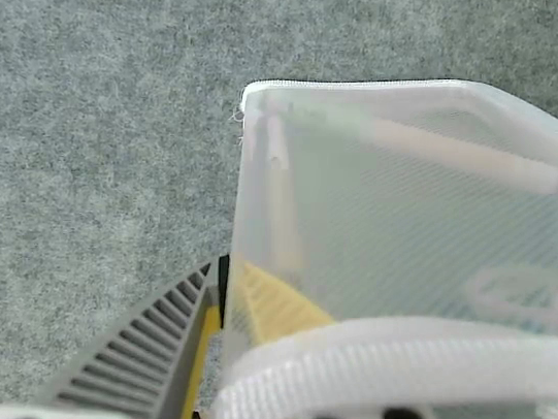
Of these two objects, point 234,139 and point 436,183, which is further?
point 234,139

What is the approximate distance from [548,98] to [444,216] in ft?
0.451

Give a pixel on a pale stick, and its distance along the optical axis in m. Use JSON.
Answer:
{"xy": [447, 152], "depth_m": 0.203}

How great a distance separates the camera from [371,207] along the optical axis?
188mm

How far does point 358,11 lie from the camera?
25.3 centimetres

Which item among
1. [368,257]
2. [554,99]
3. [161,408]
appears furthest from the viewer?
[554,99]

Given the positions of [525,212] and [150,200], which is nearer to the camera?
[525,212]

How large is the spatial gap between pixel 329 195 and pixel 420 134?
50mm

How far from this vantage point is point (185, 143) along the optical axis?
9.93 inches

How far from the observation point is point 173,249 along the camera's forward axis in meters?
0.259

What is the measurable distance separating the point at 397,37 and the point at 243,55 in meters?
0.084

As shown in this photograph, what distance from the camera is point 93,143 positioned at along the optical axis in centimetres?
24.7

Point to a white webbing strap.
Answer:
(395, 362)

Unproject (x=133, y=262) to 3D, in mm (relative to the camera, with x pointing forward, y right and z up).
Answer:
(257, -81, -29)

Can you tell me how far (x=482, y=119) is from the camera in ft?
0.698

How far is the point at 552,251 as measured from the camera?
185mm

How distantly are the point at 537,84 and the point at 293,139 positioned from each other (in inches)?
6.30

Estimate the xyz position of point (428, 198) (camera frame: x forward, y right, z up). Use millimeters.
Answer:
(191, 59, 4)

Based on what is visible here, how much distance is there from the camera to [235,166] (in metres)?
0.255
